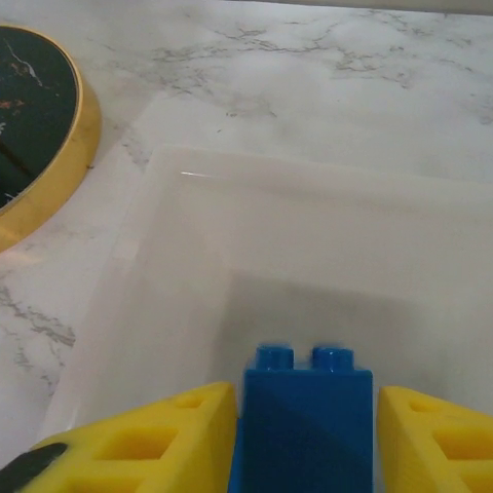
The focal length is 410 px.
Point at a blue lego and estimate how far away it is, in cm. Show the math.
Position in the image: (306, 423)
Opposite edges: (241, 419), (372, 419)
Size in the image = 372 − 241 = 131 px
Real size ≈ 2.7 cm
Distance from the camera = focal length × real size ÷ size in the image = 410 × 2.7 ÷ 131 = 8.5 cm
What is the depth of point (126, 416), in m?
0.074
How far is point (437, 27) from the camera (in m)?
0.251
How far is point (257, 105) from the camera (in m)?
0.230
